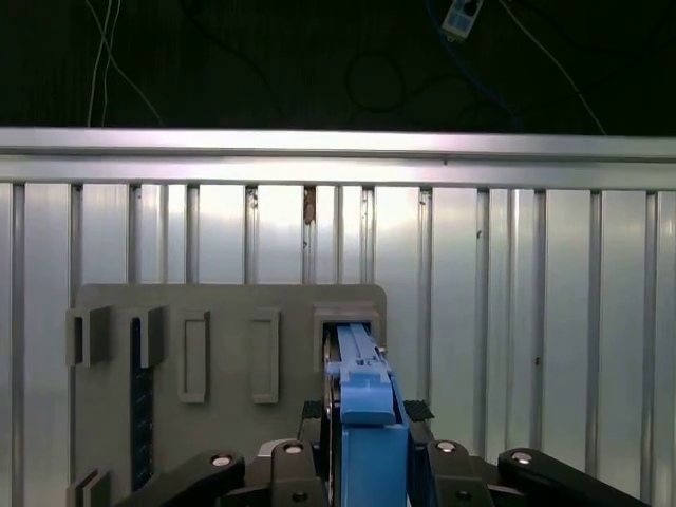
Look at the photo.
**Checking: how far is the spot at pixel (435, 358) from my camera right now, in m? No need to be exact. Return JSON.**
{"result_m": 0.29}

**Checking: how far is the spot at pixel (561, 133) from my camera right now, in m? No need to be exact. Return JSON.**
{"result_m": 1.10}

**Checking: how far is the spot at pixel (33, 262) from my camera right now, in m? No need to be exact. Return JSON.**
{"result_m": 0.28}

**Checking: how far is the spot at pixel (183, 216) from my camera right now, in m? No need to be exact. Return JSON.**
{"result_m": 0.29}

**Checking: how far is the spot at pixel (144, 324) from my camera right now, in m? No need to be exact. Return JSON.**
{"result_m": 0.25}

**Checking: how far is the spot at pixel (262, 38) from my camera right now, in m? No need to be exact. Return JSON.**
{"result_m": 1.10}

**Find the distance between the spot at pixel (174, 357) and the camera. (in m) No need to be exact. Return JSON.**
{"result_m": 0.28}

**Compute the norm of the vector from the spot at pixel (262, 38) to the spot at pixel (144, 324). (in m) No need to be exact. Return JSON.**
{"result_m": 1.05}

